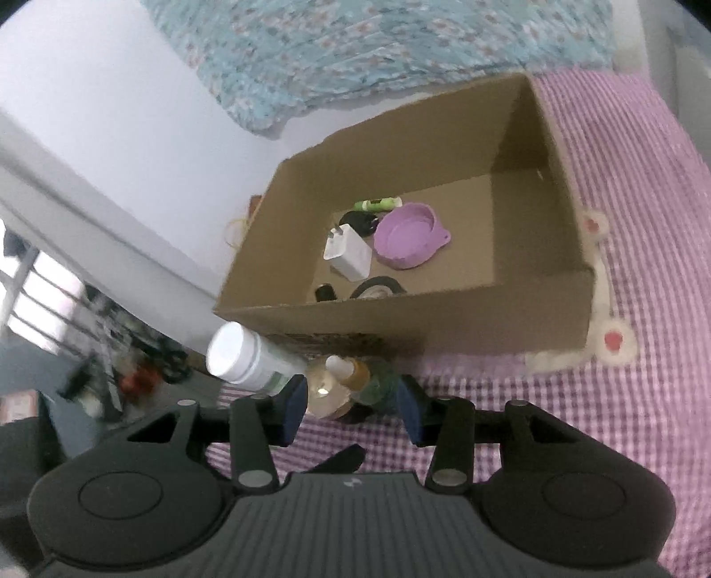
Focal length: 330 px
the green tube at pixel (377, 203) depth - 15 in
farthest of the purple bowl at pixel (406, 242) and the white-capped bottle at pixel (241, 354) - The purple bowl
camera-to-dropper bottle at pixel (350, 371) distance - 8 in
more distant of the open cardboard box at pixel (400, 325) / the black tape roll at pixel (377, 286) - The black tape roll
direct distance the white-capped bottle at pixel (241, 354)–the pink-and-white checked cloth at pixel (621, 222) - 14 in
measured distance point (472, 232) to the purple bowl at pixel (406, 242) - 3 in
